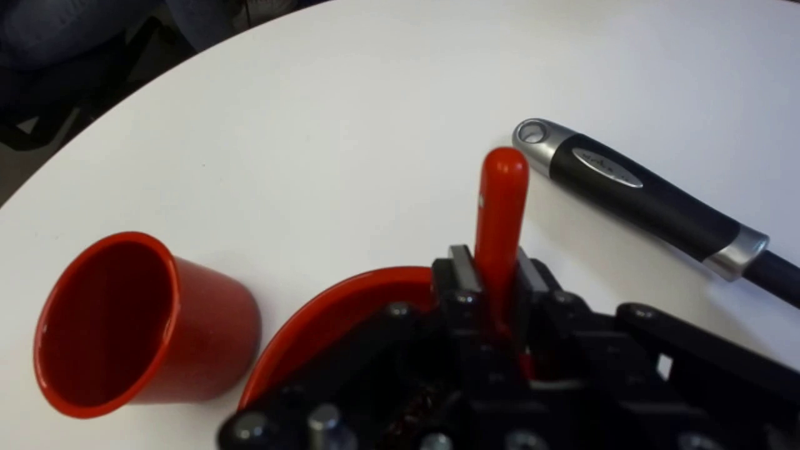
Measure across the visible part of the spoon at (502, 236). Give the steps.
Real span ≈ 1.3 cm
Opposite edges: (476, 234), (518, 238)
Apparent span = √((518 - 476)² + (238 - 234)²) = 42 px
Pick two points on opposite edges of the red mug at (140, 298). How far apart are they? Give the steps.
Real span ≈ 8.7 cm
Opposite edges: (130, 232), (156, 402)
Apparent span = √((156 - 130)² + (402 - 232)²) = 172 px
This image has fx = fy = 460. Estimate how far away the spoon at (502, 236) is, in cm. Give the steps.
Distance = focal length · real span / apparent span = 460 · 1.3 / 42 = 14.2 cm
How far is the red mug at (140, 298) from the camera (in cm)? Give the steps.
Distance = focal length · real span / apparent span = 460 · 8.7 / 172 = 23.3 cm
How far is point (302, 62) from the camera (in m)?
0.363
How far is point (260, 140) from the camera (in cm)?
35.0
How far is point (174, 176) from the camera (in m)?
0.368
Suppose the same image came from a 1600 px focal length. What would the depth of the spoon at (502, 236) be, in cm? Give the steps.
Distance = focal length · real span / apparent span = 1600 · 1.3 / 42 = 49.5 cm
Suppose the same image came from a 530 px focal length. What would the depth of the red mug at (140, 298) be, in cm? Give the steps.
Distance = focal length · real span / apparent span = 530 · 8.7 / 172 = 26.8 cm
